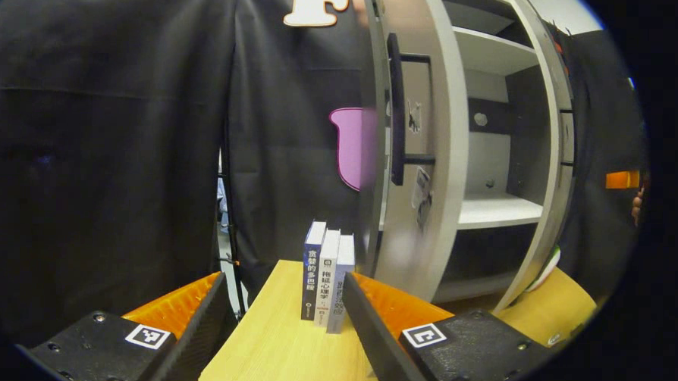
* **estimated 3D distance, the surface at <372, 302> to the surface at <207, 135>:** 60.6 centimetres
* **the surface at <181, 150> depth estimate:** 45.5 centimetres
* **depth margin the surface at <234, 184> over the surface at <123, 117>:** 40.0 centimetres
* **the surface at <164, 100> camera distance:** 36.9 centimetres
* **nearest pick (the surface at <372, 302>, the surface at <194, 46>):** the surface at <372, 302>
